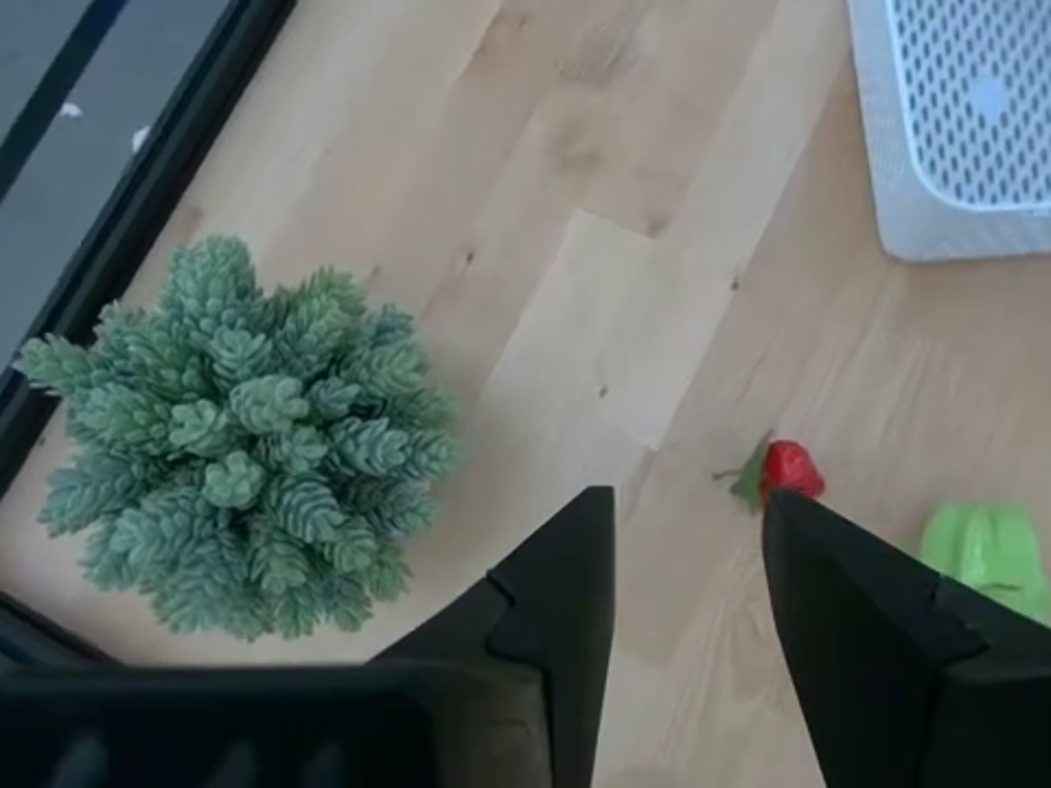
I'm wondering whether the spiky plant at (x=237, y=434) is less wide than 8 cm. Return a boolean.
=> False
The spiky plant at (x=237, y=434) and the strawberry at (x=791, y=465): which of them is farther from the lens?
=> It's the strawberry.
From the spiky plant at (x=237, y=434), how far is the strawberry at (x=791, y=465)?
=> Estimated: 21.8 cm.
